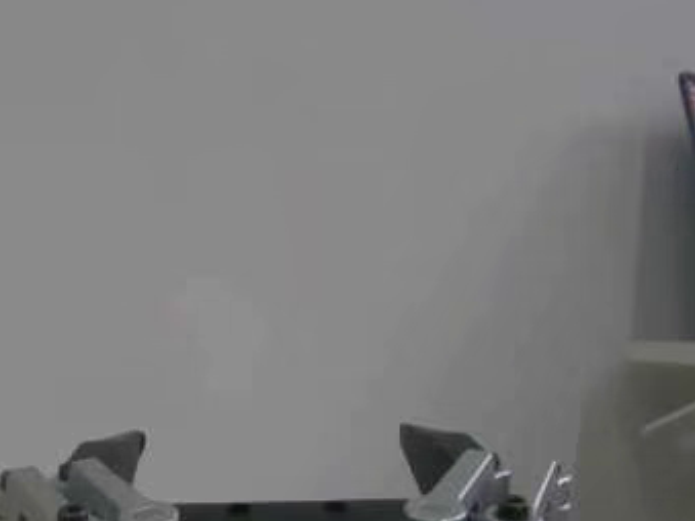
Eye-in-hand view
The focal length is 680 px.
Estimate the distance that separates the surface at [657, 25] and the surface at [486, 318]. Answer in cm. About 35.2 centimetres.
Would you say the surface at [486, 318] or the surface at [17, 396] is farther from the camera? The surface at [486, 318], it's more distant.
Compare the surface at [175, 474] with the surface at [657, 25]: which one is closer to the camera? The surface at [175, 474] is closest.
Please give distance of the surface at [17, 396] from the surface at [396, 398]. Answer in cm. It comes to 31.5 centimetres.
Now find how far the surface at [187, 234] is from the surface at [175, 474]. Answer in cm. Straight line: 19.4 centimetres.
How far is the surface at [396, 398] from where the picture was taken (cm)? Estimated at 59.6 centimetres.
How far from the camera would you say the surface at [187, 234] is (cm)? It's 54.3 centimetres away.
